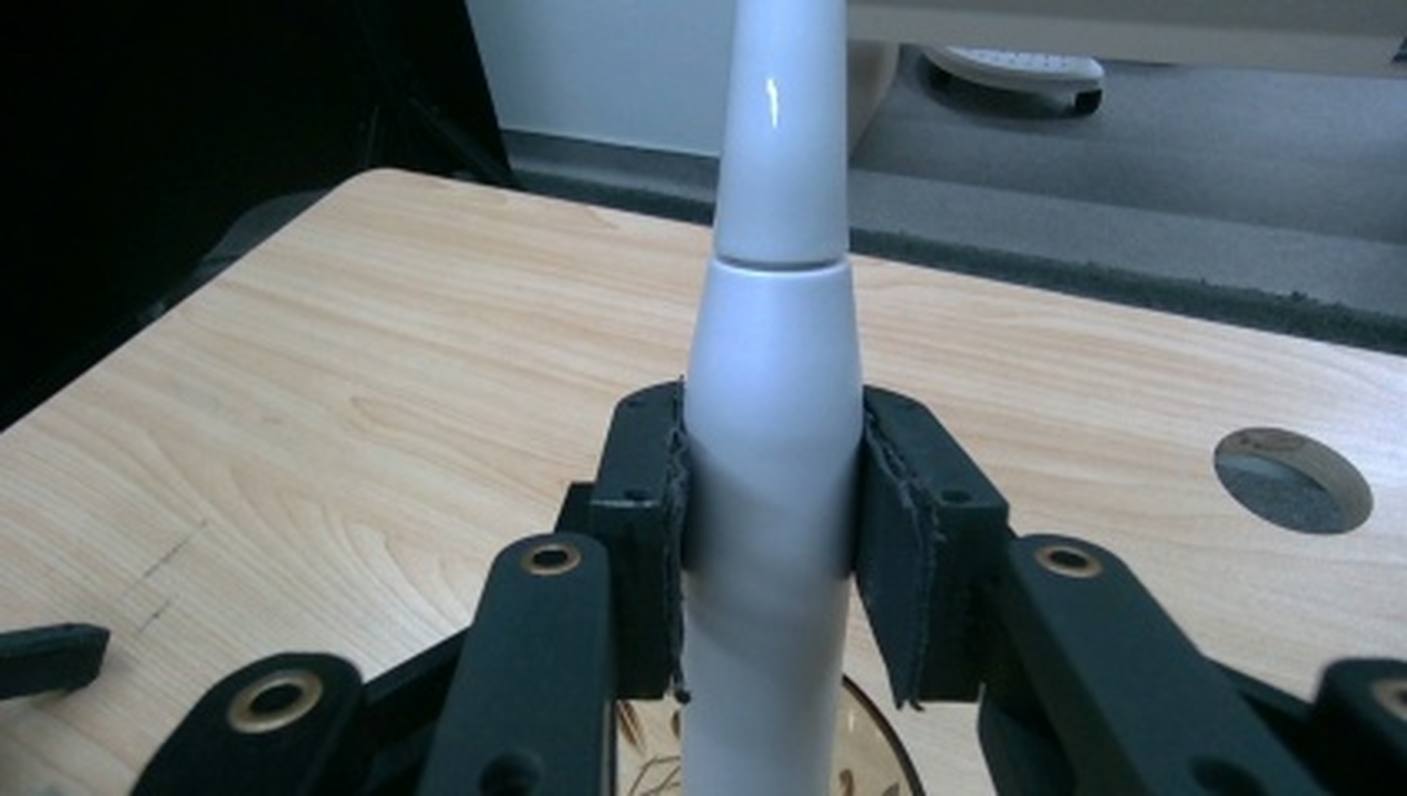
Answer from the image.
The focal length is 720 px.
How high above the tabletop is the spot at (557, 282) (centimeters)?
~0.0 cm
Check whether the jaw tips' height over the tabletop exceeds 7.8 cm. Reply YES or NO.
YES
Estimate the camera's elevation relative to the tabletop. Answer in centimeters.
~24.3 cm
